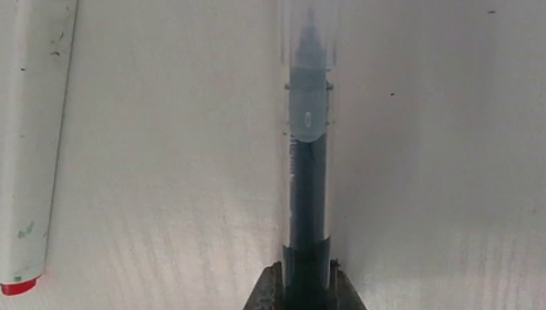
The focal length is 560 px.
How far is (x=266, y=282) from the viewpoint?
126mm

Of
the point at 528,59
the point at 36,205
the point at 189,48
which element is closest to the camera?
the point at 528,59

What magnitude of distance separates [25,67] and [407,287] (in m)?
0.108

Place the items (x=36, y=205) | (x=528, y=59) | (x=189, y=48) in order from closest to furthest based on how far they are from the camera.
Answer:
(x=528, y=59) → (x=189, y=48) → (x=36, y=205)

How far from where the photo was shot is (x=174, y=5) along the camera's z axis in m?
0.130

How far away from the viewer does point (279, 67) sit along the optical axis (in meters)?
0.128

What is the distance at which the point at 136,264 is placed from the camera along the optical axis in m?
0.163

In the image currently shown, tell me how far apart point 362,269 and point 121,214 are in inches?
2.70

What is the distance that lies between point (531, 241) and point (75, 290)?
0.134m

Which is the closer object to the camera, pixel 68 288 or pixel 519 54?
pixel 519 54

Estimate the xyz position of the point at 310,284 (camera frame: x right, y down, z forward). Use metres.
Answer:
(0.009, 0.032, 0.133)

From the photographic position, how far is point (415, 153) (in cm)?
12.6

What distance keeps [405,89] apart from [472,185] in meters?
0.028

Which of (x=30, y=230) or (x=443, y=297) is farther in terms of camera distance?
(x=30, y=230)

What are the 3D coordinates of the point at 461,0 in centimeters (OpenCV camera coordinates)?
(3.8, -3.1, 11.2)

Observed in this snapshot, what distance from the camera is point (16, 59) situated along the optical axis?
137mm

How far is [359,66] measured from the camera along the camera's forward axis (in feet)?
0.402

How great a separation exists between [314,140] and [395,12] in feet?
0.111

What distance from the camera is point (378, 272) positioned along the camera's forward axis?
141 millimetres

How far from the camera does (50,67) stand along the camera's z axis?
0.140 m

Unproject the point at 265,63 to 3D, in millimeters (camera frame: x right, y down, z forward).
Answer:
(-1, -20, 128)

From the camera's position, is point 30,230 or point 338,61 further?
point 30,230

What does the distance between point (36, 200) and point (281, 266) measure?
0.071m
